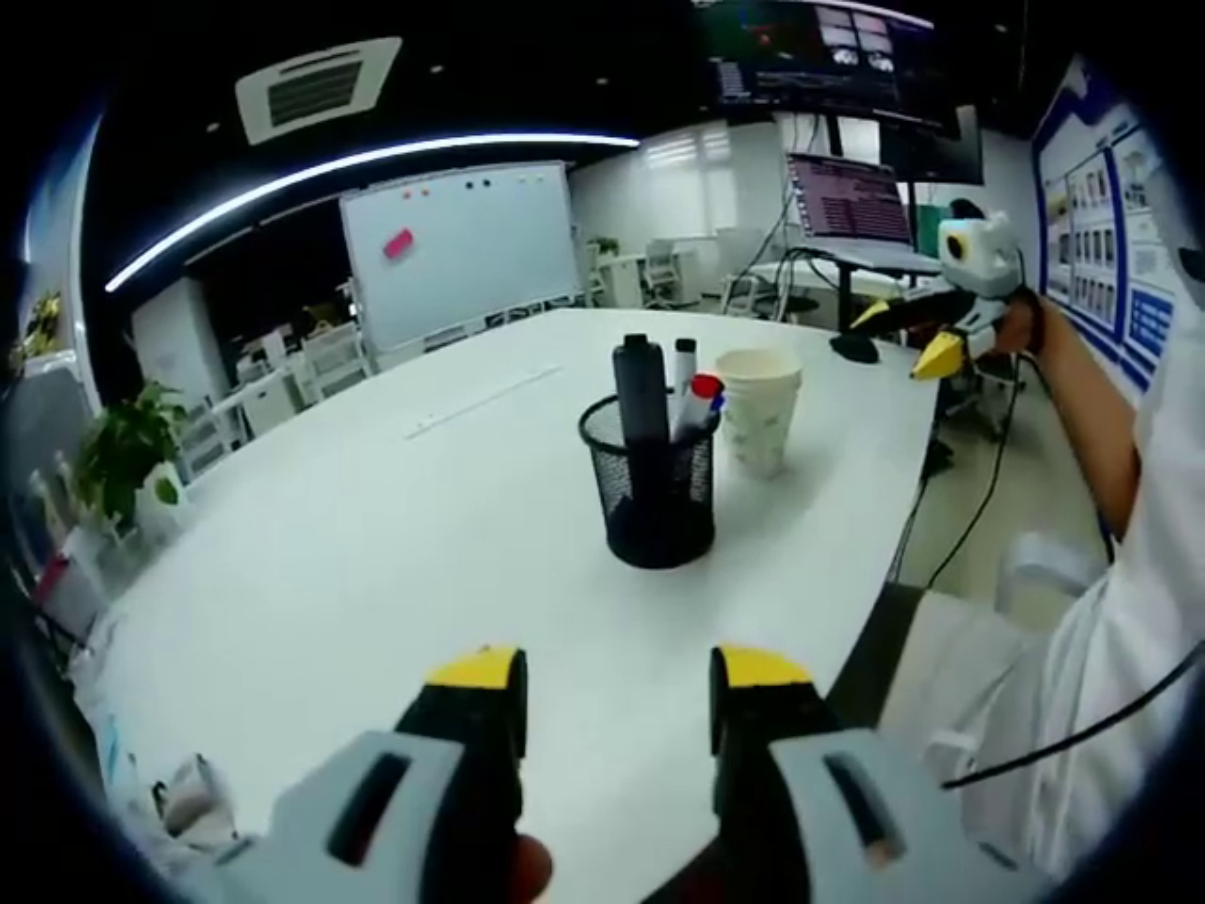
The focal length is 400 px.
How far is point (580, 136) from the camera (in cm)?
397.4
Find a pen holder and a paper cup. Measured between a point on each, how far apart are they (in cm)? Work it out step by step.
Pen holder: at (654, 490), depth ≈ 22.6 cm
Paper cup: at (759, 451), depth ≈ 31.4 cm
Offset in the image plane ≈ 10.0 cm
Depth offset = 31.4 - 22.6 = 8.8 cm
Total distance = √(offset in the image plane² + depth offset²) = √(10.0² + 8.8²) = 13.3 cm
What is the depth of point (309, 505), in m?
0.404
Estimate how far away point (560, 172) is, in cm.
129.7
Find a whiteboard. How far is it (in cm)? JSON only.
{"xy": [492, 249], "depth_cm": 127.2}
